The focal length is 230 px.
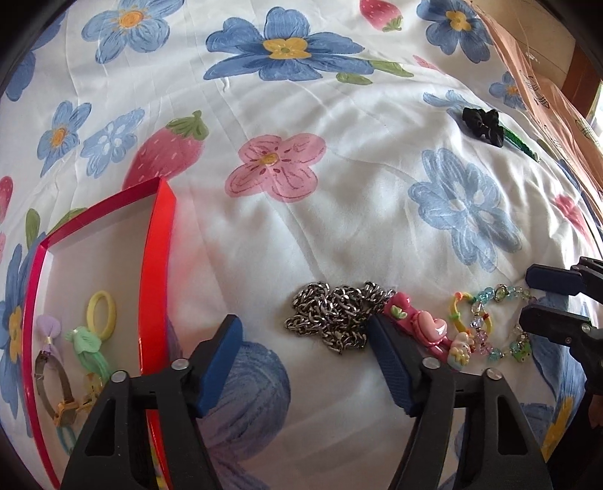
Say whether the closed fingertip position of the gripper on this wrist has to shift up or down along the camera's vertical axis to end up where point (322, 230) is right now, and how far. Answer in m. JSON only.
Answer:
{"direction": "up", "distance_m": 0.052}

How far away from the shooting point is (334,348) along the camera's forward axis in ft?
0.363

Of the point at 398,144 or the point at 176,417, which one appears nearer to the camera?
the point at 176,417

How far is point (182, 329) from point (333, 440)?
0.101 m

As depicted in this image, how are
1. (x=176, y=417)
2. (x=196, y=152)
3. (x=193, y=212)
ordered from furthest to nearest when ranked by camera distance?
1. (x=196, y=152)
2. (x=193, y=212)
3. (x=176, y=417)

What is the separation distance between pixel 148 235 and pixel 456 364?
0.614ft

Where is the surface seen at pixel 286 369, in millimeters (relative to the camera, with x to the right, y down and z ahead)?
(-9, 55, 106)

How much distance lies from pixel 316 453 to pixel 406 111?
1.009 feet

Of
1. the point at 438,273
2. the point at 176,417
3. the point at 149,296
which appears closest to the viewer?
the point at 176,417

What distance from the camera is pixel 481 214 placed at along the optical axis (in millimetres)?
145

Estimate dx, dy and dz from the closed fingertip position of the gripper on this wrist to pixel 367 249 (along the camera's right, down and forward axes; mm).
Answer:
(37, -40, 5)

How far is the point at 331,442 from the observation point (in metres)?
0.084

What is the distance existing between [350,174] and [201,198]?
11.5 centimetres

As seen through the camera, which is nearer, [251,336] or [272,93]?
[251,336]

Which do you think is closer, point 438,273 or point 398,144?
point 438,273

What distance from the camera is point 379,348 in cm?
9.6

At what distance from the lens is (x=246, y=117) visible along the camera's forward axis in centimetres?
19.7

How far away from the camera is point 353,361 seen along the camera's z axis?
106mm

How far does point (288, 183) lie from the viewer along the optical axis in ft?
0.525

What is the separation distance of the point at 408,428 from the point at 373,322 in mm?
60

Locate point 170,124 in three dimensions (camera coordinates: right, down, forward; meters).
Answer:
(-0.158, -0.156, 0.205)

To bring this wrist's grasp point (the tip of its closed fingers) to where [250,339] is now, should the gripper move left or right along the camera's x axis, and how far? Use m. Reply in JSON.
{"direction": "left", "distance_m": 0.029}

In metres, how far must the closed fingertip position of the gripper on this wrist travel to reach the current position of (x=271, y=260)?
0.039

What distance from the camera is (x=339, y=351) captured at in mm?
109

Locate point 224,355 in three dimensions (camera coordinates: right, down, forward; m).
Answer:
(-0.035, 0.042, 0.089)

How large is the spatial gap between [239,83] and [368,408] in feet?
1.164

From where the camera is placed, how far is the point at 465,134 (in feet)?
0.620
